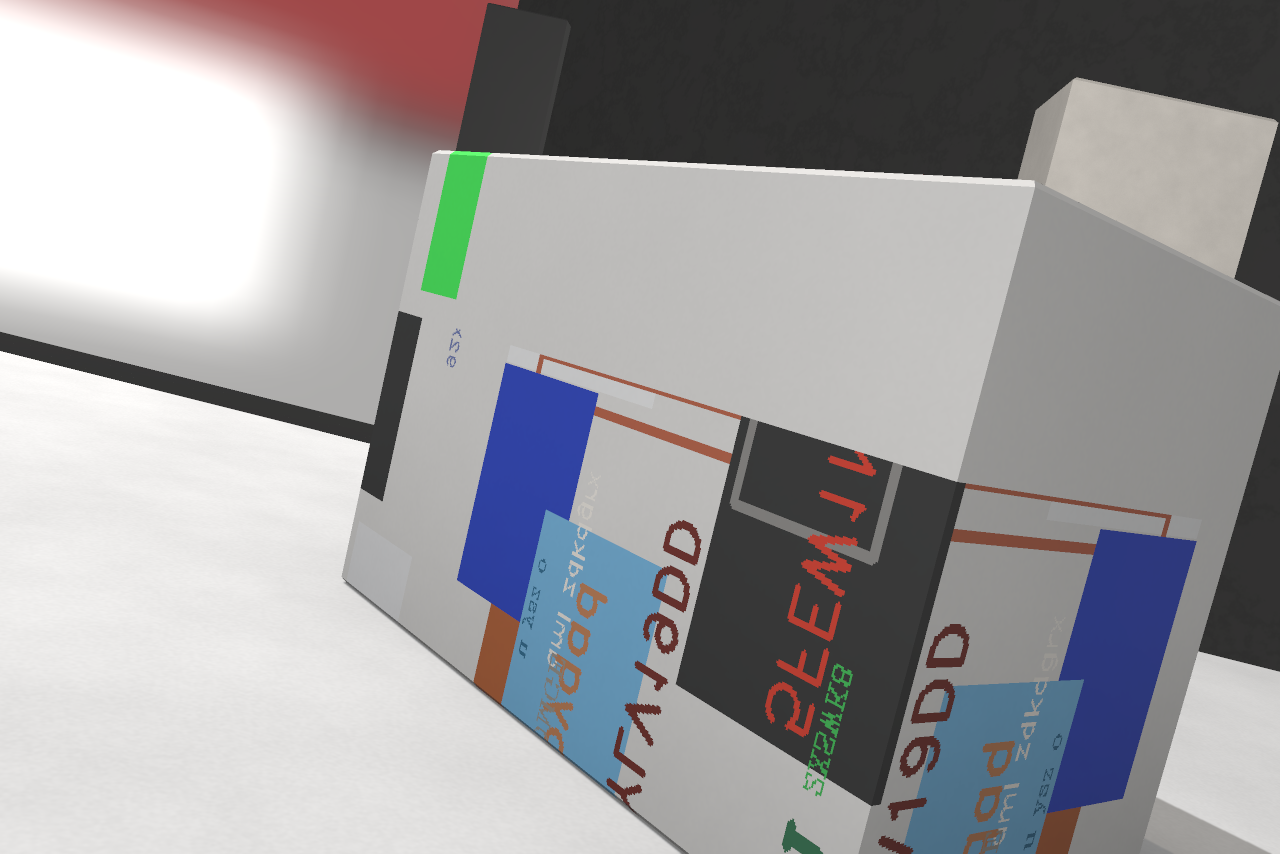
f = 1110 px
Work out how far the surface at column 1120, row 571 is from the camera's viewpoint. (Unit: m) The depth is 0.13 m.
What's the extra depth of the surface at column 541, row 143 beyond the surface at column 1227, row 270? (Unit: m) 1.91 m behind.
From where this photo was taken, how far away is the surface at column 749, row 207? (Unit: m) Depth: 0.13 m.
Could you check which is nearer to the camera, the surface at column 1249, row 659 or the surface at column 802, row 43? The surface at column 1249, row 659 is closest.
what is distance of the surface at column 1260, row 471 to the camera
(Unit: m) It's about 2.40 m away.
